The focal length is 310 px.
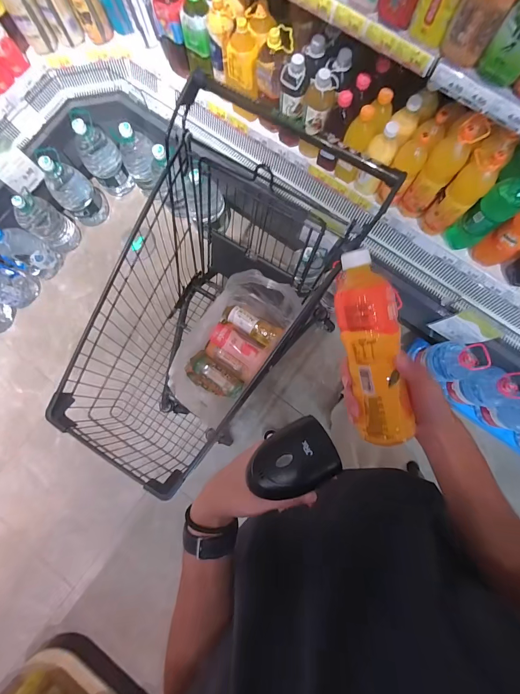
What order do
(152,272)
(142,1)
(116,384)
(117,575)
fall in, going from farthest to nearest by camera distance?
(117,575), (142,1), (116,384), (152,272)

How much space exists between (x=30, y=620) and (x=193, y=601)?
150.6cm

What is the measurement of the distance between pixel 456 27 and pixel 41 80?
4.593 ft

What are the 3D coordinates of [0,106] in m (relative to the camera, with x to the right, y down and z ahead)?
(-0.962, -0.892, 1.154)

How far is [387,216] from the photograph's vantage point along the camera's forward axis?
1.10 m

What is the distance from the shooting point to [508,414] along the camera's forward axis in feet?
3.75

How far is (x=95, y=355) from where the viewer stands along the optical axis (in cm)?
77.4

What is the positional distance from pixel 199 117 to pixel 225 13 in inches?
12.21

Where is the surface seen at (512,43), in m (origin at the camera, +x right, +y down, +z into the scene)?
(0.511, -0.613, 0.629)

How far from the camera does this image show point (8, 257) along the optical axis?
132.7cm

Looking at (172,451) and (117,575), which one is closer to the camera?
(172,451)

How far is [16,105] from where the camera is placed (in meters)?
1.17

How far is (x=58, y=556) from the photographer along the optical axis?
1.32 m

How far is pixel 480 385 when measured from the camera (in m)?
1.18

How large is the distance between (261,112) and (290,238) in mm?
647

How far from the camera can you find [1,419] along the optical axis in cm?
140.1

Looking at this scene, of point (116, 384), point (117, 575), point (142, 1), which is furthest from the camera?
point (117, 575)

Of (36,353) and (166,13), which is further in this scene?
(36,353)

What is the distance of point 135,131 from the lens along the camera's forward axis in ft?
4.13

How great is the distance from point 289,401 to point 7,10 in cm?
174.3

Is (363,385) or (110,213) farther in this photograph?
(110,213)

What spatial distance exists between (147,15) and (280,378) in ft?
4.63

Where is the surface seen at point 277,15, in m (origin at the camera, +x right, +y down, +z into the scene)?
(0.057, -1.046, 0.982)
